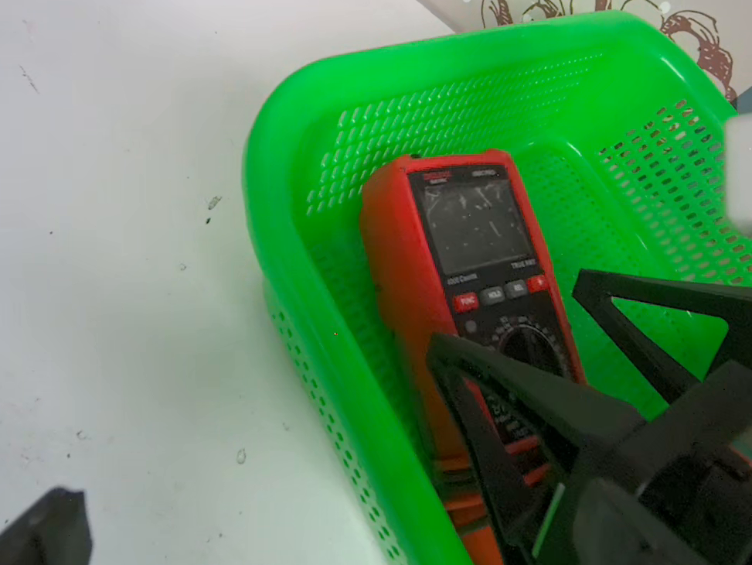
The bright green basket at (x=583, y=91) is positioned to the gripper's right.
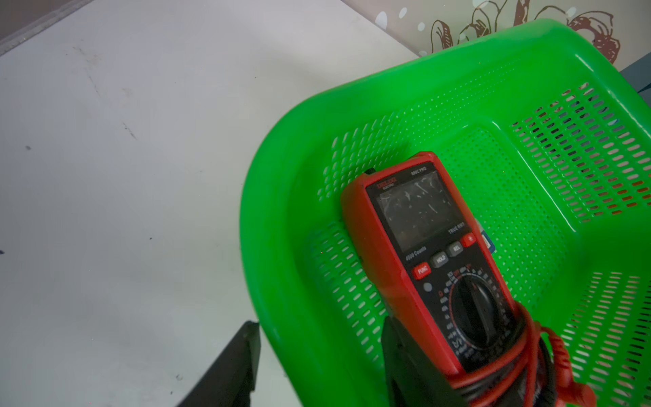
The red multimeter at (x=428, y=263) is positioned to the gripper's right.
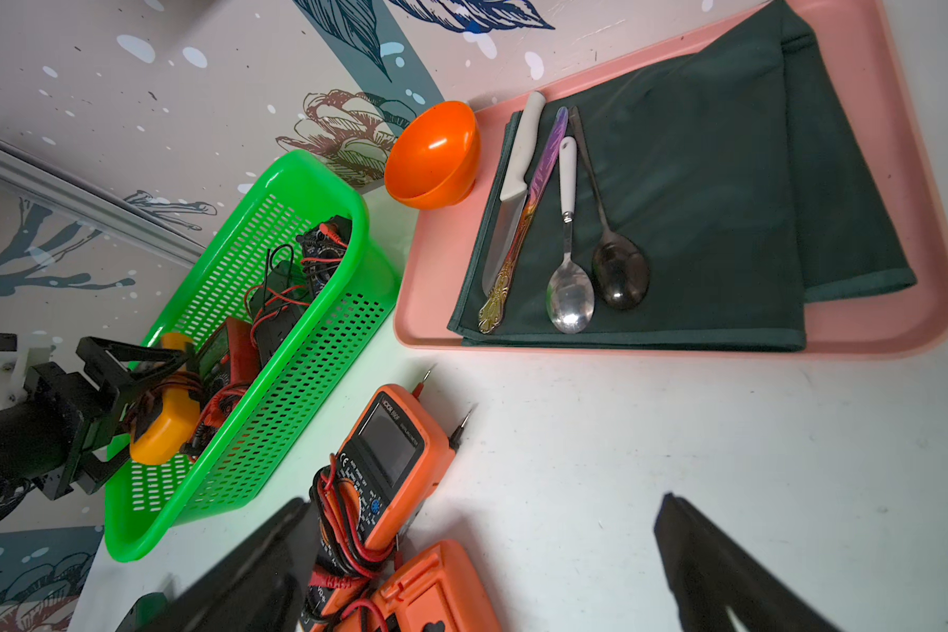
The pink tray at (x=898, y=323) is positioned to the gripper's right.
